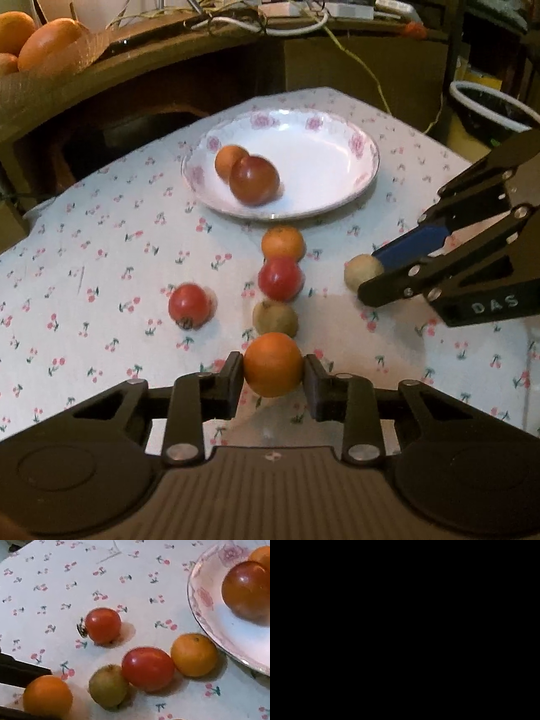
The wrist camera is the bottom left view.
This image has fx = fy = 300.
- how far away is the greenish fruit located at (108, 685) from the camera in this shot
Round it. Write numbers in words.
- Nineteen centimetres.
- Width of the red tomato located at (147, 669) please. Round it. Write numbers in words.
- Four centimetres.
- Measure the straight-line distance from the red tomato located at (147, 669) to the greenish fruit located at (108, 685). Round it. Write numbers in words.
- Three centimetres.
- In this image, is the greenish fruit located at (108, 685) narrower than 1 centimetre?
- No.
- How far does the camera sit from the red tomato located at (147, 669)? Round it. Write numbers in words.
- Nineteen centimetres.
